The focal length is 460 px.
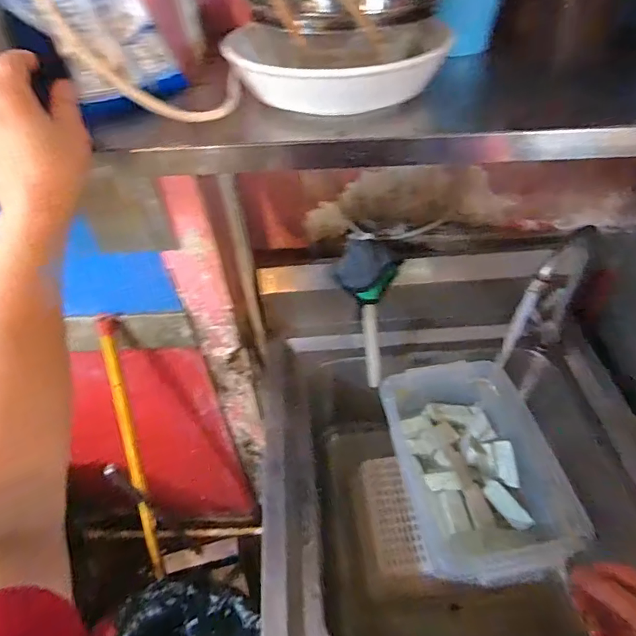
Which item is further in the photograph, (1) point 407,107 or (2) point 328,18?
(1) point 407,107

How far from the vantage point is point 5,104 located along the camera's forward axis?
0.957 feet

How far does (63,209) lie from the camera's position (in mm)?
320

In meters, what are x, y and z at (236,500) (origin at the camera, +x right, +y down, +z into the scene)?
(-0.229, 0.509, 1.300)

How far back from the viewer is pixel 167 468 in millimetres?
1239

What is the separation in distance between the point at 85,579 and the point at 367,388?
93.6cm

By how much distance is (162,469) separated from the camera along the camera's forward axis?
4.070 ft

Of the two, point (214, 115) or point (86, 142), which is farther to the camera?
point (214, 115)

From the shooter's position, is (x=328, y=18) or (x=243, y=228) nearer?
(x=328, y=18)

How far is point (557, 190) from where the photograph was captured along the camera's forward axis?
0.772 m

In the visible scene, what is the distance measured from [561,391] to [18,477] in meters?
0.793

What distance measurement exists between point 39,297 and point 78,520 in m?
1.114

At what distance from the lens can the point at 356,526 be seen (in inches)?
32.38

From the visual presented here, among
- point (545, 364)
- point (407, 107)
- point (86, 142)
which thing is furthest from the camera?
point (545, 364)

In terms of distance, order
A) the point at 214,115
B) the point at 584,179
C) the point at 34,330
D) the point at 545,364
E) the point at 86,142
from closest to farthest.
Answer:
1. the point at 34,330
2. the point at 86,142
3. the point at 214,115
4. the point at 584,179
5. the point at 545,364

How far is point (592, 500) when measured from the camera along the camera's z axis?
70.9 cm

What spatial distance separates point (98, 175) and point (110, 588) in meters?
1.137

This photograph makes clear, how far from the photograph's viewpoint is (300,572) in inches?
23.66

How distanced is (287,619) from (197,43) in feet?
2.299

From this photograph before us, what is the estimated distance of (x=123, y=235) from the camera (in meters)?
0.634

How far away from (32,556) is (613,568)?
0.470 metres

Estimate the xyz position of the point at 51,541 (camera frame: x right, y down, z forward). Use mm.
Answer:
(-156, 131, 273)

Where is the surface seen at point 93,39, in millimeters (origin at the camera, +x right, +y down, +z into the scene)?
(-205, -254, 415)
